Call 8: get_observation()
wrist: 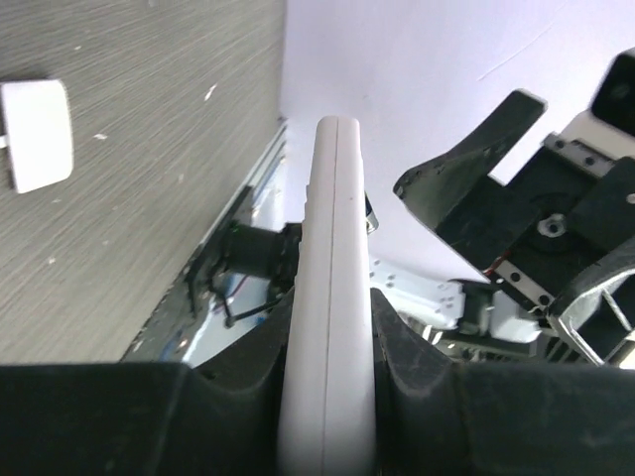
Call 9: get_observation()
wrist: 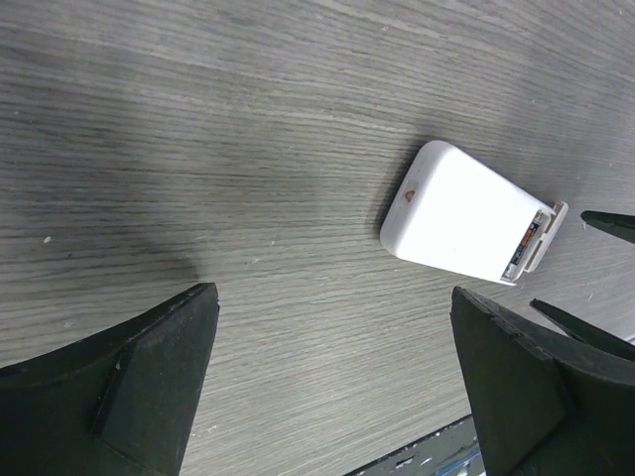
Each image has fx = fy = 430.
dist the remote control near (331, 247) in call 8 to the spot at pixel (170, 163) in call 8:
29.3 centimetres.
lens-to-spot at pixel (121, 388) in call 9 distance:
8.6 centimetres.
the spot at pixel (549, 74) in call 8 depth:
62.9 centimetres.
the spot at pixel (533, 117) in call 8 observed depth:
24.7 centimetres.
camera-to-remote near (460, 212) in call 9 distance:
19.6 centimetres.
